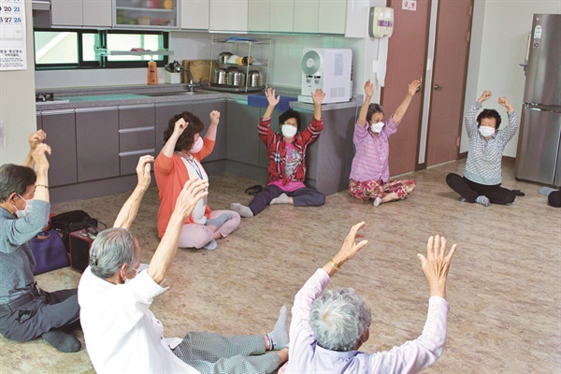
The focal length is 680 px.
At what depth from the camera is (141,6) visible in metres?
6.14

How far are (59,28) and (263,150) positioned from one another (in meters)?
2.15

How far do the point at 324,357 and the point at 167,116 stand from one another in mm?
4486

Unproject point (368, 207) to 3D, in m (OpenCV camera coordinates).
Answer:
(0.77, 0.18, 5.95)

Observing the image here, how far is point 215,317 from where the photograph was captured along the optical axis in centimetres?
365

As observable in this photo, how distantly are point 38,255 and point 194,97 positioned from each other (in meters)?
2.68

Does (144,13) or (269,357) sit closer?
(269,357)

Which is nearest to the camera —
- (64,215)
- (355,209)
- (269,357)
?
(269,357)

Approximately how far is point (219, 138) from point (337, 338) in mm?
4983

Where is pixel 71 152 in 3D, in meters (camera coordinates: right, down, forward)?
(-1.72, -0.28, 5.61)

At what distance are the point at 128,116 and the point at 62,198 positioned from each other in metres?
0.91

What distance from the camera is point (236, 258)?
15.0ft

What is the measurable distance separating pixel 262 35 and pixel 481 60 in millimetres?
2717

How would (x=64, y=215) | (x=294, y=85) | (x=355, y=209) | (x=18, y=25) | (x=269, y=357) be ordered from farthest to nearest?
(x=294, y=85) > (x=355, y=209) > (x=64, y=215) > (x=18, y=25) > (x=269, y=357)

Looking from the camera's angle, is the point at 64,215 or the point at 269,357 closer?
the point at 269,357

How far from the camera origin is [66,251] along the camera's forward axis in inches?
170

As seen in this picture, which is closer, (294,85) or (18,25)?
(18,25)

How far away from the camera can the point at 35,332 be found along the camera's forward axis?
326cm

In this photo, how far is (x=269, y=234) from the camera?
201 inches

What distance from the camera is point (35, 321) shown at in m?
3.25

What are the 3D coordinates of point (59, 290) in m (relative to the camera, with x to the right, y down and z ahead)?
(-1.23, 0.57, 3.79)

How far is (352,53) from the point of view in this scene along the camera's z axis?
6.36 meters

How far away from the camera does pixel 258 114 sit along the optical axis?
6.58m
